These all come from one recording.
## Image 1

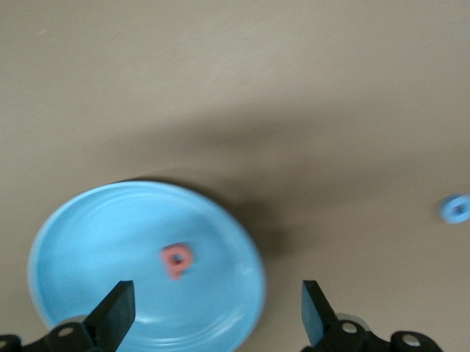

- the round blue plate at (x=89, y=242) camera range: 25.3 cm.
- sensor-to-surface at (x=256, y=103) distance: 22.8 cm.
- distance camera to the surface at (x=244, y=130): 23.4 cm.
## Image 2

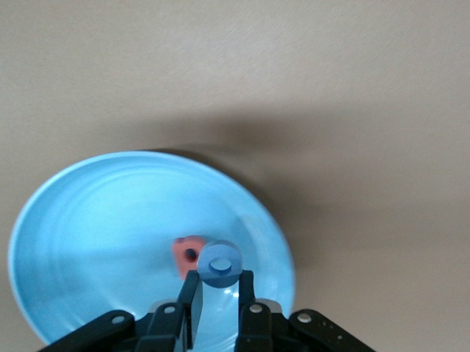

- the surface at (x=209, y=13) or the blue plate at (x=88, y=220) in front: The surface at (x=209, y=13).
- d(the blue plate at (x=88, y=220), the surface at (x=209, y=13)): 16.4 cm.
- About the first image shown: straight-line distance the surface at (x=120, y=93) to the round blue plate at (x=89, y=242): 13.5 cm.
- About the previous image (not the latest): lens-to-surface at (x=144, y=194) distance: 23.6 cm.
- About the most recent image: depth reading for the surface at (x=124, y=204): 20.3 cm.
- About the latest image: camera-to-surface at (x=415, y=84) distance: 18.2 cm.
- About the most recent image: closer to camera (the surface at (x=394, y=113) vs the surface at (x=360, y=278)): The surface at (x=394, y=113).
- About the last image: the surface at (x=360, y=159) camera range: 19.7 cm.
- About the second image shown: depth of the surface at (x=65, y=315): 22.0 cm.
